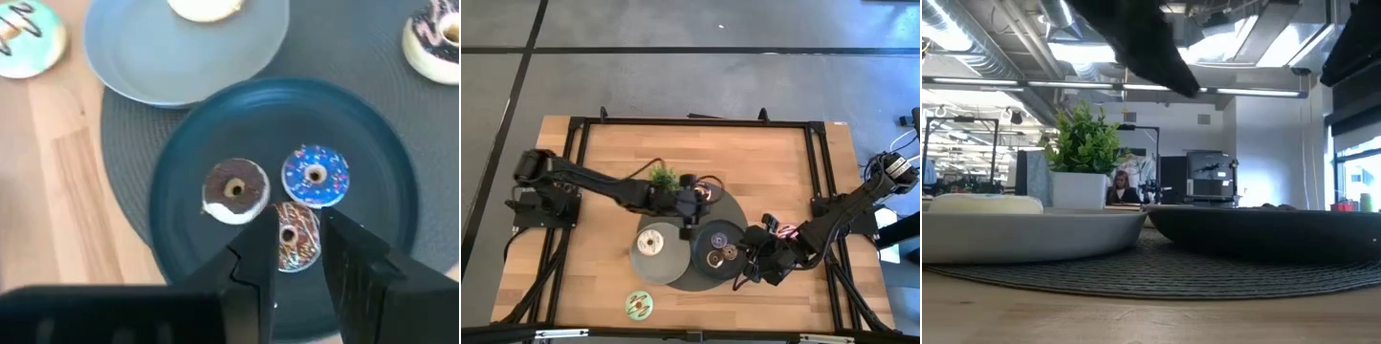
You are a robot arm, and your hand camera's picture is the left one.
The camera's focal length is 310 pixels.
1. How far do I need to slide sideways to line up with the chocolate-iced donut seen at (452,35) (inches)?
right by 5.5 inches
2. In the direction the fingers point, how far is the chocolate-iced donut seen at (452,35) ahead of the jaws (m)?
0.189 metres
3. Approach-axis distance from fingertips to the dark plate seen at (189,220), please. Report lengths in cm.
11.1 centimetres
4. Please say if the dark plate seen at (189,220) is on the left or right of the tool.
left
